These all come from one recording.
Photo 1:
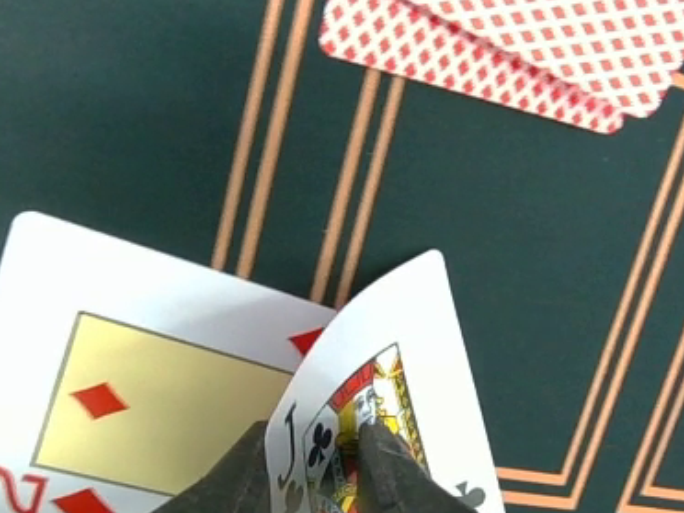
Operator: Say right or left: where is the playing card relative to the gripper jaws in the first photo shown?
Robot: Left.
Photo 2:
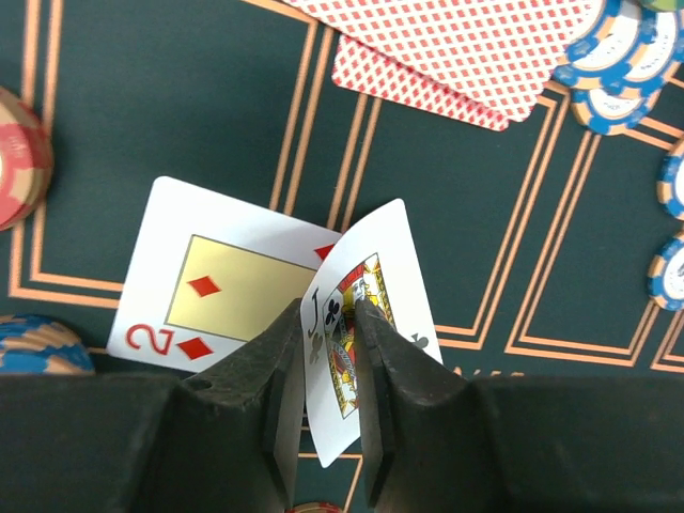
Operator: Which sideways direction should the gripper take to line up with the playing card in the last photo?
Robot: Left.
